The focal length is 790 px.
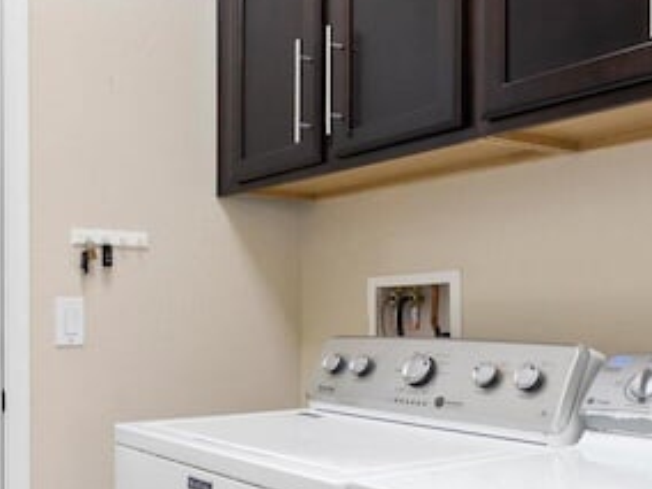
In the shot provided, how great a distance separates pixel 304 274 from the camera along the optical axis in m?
2.45

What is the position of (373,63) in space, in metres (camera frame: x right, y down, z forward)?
(0.09, -0.38, 1.80)

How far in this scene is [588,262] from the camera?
176 cm

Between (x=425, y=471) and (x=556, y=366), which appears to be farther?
(x=556, y=366)

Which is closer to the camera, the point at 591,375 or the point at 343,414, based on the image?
the point at 591,375

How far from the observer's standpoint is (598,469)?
1238 mm

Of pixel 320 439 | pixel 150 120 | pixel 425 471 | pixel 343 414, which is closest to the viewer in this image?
pixel 425 471

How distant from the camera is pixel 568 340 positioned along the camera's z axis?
1771 mm

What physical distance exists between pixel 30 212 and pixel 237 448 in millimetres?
910

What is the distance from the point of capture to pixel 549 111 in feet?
4.87

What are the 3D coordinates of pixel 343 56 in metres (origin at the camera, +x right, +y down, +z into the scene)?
(0.03, -0.42, 1.86)

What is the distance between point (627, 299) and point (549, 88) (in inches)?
19.0

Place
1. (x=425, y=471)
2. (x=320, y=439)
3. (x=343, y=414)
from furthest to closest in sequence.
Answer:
(x=343, y=414) > (x=320, y=439) > (x=425, y=471)

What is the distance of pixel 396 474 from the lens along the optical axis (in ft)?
3.77

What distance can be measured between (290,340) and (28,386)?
85 centimetres

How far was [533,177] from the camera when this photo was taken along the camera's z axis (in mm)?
1866

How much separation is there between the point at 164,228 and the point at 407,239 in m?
0.64

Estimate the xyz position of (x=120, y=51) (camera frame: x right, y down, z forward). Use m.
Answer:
(-0.55, -0.51, 2.11)

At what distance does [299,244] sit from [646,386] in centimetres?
123

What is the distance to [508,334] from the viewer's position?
6.17 feet

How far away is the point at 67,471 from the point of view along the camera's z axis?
1.90m

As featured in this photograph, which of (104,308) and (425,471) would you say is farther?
(104,308)

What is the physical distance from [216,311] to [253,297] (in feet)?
0.45
